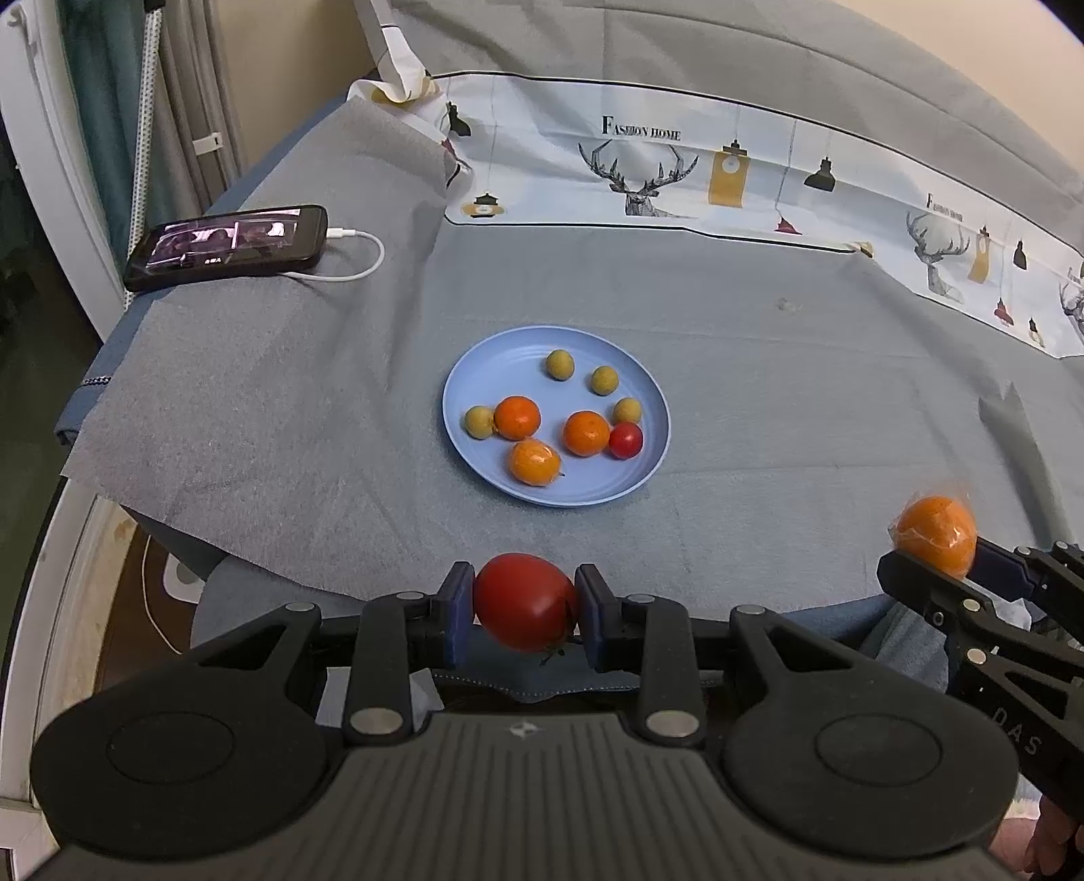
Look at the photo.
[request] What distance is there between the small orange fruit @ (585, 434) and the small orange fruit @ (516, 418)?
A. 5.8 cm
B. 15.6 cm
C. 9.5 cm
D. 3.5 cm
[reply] A
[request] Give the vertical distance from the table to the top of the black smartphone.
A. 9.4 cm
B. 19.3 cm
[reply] B
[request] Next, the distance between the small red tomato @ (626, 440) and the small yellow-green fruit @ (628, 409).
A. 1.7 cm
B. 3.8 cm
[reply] B
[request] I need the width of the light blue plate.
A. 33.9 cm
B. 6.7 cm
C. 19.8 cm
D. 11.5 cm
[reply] C
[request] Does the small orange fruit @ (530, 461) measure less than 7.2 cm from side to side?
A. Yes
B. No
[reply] A
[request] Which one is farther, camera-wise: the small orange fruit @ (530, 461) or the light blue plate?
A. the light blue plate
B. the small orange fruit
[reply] A
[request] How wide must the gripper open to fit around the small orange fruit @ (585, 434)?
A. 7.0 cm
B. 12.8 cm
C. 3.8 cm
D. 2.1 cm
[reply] C
